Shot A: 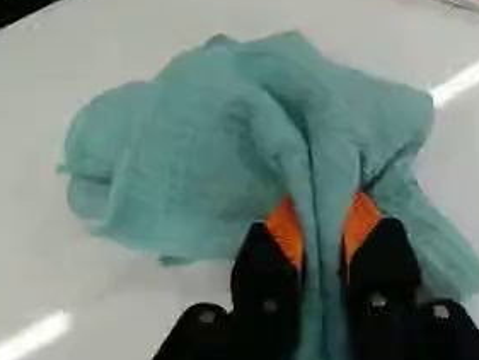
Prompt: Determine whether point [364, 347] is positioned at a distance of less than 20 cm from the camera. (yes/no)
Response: Yes

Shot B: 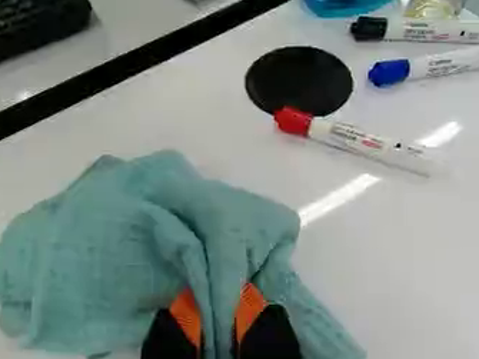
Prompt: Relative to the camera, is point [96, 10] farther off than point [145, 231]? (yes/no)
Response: Yes

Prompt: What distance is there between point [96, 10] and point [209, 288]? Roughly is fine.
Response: 35 cm

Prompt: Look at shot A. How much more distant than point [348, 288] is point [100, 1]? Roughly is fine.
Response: 18 cm

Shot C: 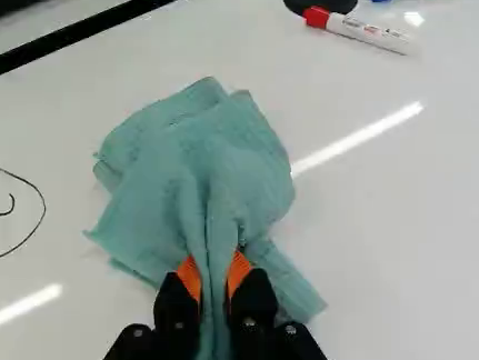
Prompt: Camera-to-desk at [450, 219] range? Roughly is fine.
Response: 23 cm

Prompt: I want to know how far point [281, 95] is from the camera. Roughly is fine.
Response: 29 cm

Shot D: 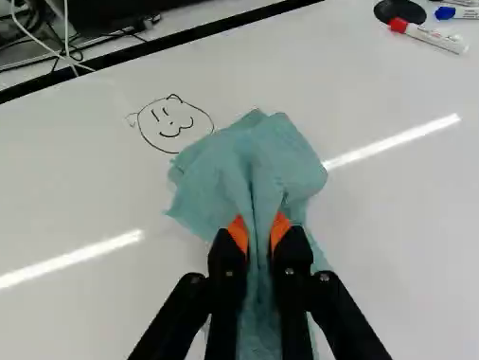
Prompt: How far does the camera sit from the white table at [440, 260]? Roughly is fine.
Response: 21 cm

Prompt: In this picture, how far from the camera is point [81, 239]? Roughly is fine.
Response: 27 cm

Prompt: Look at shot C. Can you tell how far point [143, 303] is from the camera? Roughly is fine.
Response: 19 cm

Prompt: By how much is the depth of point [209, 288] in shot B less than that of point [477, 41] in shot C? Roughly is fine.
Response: 19 cm

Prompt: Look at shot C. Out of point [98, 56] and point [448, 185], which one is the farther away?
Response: Point [98, 56]

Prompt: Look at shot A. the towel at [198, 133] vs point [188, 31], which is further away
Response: Point [188, 31]

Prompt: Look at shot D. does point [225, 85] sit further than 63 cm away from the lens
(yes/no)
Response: No

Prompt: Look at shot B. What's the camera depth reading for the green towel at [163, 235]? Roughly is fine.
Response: 16 cm

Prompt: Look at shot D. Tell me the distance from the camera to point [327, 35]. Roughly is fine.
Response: 37 cm

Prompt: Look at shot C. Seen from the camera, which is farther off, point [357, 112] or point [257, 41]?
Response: Point [257, 41]

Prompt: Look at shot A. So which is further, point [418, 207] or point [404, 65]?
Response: Point [404, 65]

